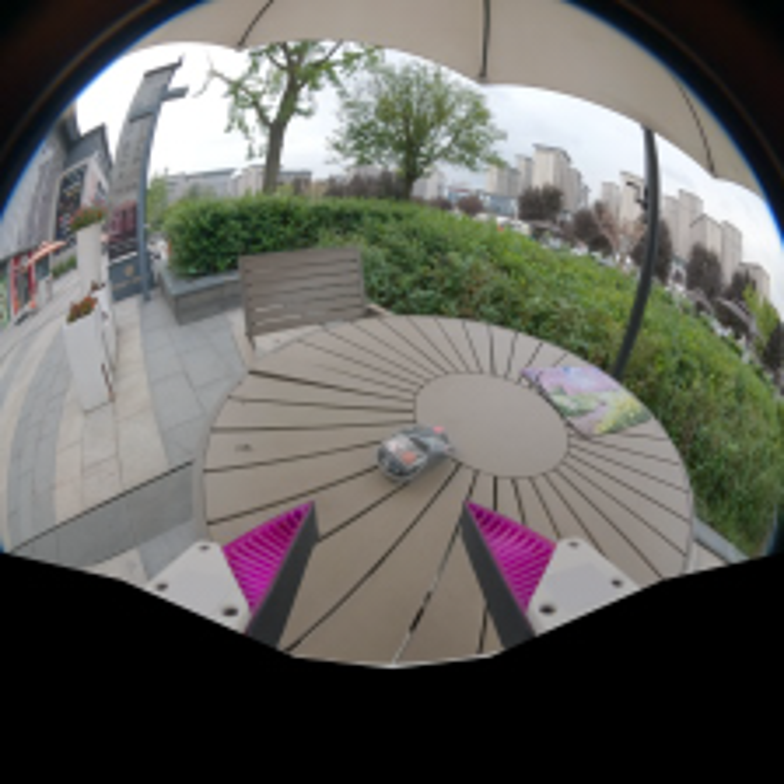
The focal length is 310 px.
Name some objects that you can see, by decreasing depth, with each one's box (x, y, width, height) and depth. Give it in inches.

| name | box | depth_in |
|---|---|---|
| brown slatted chair | [238, 248, 144, 98] | 42.9 |
| colorful placemat | [522, 368, 129, 70] | 19.7 |
| clear plastic package | [378, 427, 77, 56] | 13.3 |

